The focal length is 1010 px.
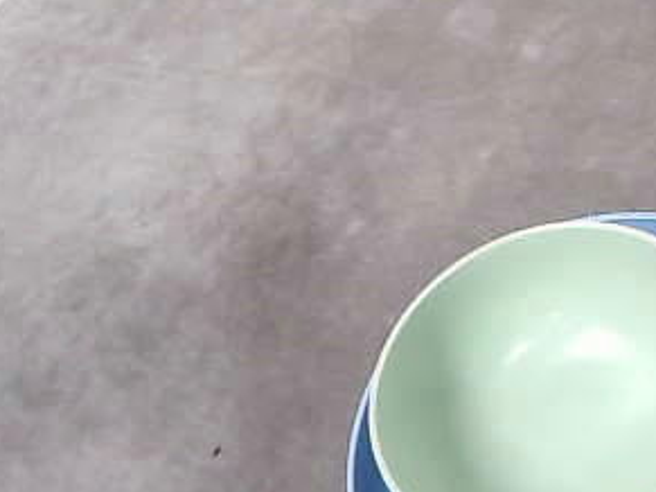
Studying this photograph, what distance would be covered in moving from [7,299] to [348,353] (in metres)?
0.256

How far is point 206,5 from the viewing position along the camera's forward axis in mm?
735

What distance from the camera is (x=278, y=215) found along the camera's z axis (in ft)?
1.861

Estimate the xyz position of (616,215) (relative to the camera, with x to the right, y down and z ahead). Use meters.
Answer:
(0.124, -0.013, 0.431)

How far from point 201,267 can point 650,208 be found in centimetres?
24.8

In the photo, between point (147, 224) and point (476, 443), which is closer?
point (476, 443)

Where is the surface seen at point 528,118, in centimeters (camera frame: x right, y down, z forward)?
(10.3, -6.6, 52.1)

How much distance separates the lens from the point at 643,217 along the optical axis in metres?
0.422

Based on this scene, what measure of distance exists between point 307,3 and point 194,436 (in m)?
0.313

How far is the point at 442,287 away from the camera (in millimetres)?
404

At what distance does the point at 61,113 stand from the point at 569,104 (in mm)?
381

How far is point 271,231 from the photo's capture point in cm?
56.3

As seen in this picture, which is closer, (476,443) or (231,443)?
(476,443)

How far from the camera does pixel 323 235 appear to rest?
541 mm

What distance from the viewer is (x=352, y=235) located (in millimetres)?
530

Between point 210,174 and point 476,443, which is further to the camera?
point 210,174

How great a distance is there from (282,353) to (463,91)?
17.6 cm

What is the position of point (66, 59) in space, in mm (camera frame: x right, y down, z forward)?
(-193, -137, 780)

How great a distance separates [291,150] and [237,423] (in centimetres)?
17.7

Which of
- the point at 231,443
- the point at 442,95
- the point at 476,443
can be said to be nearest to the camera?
the point at 476,443

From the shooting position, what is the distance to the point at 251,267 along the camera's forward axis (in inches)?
21.77

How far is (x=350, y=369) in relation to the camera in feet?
1.573

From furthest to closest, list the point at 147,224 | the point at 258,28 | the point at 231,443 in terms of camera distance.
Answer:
the point at 258,28 > the point at 147,224 > the point at 231,443
